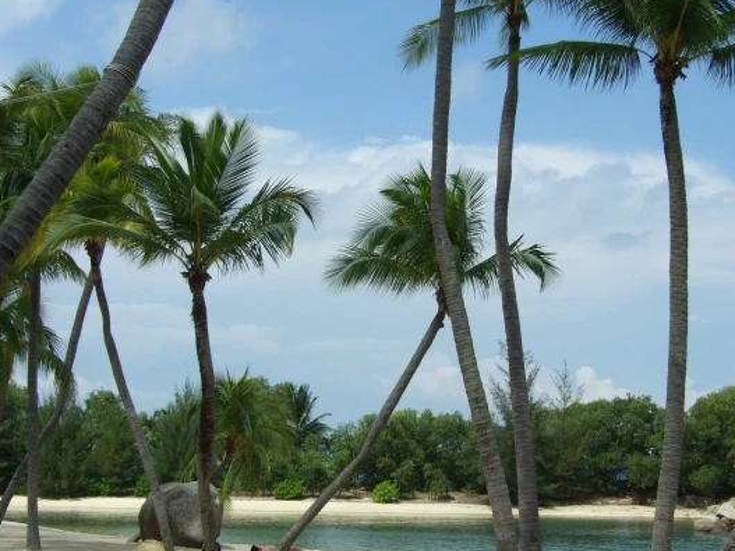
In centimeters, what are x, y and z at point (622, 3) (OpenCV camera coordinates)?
(396, -422, 1525)

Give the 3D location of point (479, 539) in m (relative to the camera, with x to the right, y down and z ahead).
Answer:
(4.20, 9.92, 37.14)

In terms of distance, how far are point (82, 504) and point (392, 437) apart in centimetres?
1873

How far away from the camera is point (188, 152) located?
51.9 ft

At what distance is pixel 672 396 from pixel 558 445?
155ft

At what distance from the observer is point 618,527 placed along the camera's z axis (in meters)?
46.6

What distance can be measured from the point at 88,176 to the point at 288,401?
5124 cm

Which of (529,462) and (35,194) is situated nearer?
(35,194)

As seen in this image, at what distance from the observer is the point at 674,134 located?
1525 centimetres

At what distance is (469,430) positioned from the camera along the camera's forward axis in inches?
2466

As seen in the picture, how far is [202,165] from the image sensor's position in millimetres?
15818

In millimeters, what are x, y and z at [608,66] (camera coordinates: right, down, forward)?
(3885, -3369, 15838)

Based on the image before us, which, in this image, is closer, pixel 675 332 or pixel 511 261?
pixel 675 332

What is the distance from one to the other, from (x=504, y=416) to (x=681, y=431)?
41516 millimetres

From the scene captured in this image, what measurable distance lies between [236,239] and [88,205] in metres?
2.62

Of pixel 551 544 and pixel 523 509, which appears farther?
pixel 551 544

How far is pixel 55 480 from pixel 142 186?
48932mm

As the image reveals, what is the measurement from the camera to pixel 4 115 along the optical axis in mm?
21110

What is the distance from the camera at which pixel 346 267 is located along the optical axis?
65.3ft

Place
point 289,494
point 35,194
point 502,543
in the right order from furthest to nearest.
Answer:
point 289,494
point 502,543
point 35,194

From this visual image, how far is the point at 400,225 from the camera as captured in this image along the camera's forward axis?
19.3 metres

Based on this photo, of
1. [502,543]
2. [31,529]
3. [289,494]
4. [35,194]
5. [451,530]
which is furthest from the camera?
[289,494]

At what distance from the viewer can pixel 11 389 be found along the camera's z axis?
193ft
